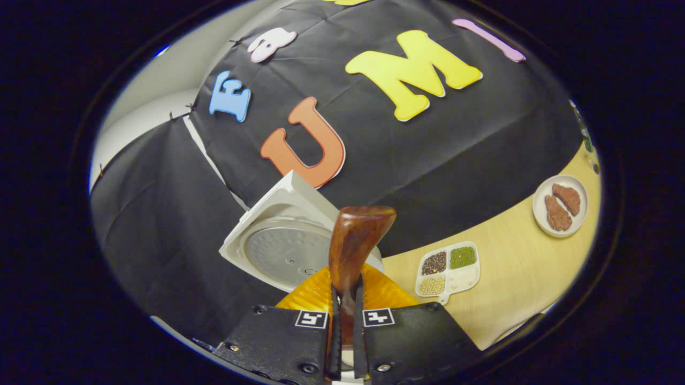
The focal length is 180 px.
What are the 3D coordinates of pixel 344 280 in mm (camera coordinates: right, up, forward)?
(1, -60, 96)

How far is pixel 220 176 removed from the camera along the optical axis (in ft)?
2.07

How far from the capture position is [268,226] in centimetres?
19.9

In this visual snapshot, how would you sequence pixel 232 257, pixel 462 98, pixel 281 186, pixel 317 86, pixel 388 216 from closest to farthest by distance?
pixel 388 216, pixel 281 186, pixel 232 257, pixel 462 98, pixel 317 86

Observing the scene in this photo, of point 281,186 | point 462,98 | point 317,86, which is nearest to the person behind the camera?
point 281,186

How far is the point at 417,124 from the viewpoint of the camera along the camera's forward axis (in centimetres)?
38.7

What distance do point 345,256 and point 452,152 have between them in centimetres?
45.3

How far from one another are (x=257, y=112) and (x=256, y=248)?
0.53 m

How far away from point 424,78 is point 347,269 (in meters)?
0.51

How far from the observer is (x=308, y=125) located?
473 millimetres

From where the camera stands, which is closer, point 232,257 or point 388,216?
point 388,216

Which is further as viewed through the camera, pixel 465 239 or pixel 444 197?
pixel 444 197

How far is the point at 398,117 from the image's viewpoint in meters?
0.40

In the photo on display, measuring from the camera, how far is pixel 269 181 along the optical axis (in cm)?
59.3

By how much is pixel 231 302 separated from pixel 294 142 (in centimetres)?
86.1

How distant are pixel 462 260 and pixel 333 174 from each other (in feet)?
1.47

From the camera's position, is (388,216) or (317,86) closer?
(388,216)

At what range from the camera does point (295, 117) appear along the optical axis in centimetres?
47.3

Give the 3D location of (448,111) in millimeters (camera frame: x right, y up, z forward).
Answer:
(279, 257, 340)

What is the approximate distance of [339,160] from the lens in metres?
0.49

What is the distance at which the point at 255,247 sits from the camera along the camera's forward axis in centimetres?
22.7

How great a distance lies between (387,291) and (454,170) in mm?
448

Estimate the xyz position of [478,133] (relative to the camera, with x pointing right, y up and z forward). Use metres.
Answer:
(0.372, 0.196, 0.329)
